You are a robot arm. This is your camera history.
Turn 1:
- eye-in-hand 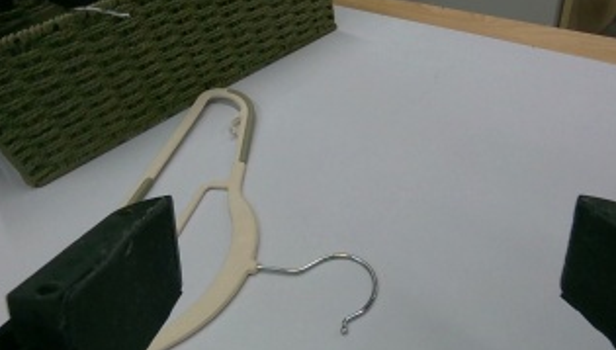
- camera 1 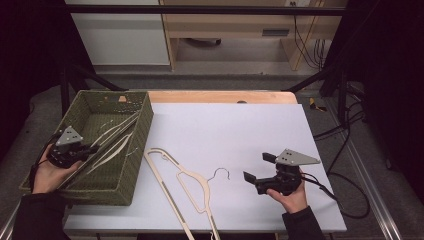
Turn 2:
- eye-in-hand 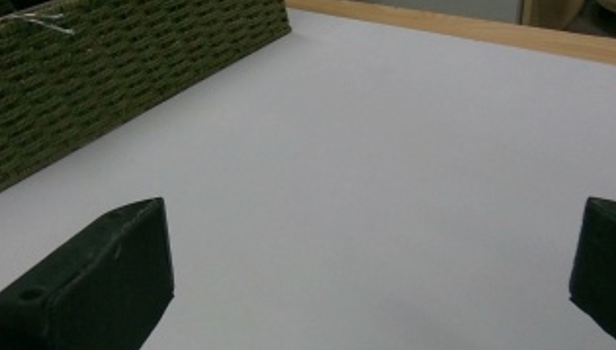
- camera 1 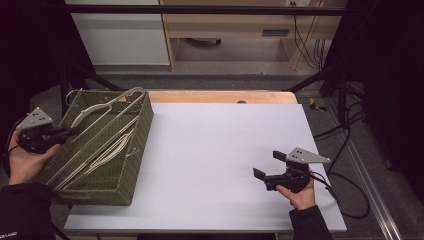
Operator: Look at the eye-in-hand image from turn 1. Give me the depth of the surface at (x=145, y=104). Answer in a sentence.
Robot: The estimated depth of the surface at (x=145, y=104) from the camera is 41.6 cm.
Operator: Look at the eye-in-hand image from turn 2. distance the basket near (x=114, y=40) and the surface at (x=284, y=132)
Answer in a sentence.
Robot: Measured in 3D, the distance from the basket near (x=114, y=40) to the surface at (x=284, y=132) is 18.7 cm.
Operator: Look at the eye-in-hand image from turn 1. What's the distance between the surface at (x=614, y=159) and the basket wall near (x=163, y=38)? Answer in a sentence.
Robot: A string stretched from the surface at (x=614, y=159) to the basket wall near (x=163, y=38) would measure 38.5 cm.
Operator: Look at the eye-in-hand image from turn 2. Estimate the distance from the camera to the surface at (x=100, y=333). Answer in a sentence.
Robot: The surface at (x=100, y=333) appears at a camera distance of 7.0 cm.
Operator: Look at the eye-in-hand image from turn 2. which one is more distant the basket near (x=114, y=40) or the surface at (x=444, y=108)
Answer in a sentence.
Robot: Of the pair the basket near (x=114, y=40) and the surface at (x=444, y=108), the one farther out is the basket near (x=114, y=40).
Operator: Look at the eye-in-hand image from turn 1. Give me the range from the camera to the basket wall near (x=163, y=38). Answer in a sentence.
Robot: The distance from the camera to the basket wall near (x=163, y=38) is 40.4 cm.
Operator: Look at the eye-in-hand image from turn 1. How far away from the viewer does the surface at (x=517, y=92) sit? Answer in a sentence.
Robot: Seen from the camera, the surface at (x=517, y=92) lies at a depth of 36.0 cm.
